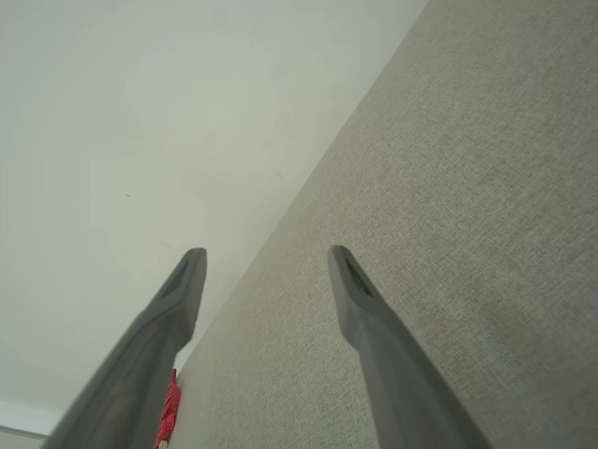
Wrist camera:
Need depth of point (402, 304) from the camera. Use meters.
Approximately 0.195 m.
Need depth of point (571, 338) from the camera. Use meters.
Approximately 0.122 m.
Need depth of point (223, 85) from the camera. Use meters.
Approximately 0.528 m.
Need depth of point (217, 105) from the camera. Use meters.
Approximately 0.542 m.
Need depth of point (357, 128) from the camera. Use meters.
Approximately 0.371 m.
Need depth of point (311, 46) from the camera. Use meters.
Approximately 0.512 m.
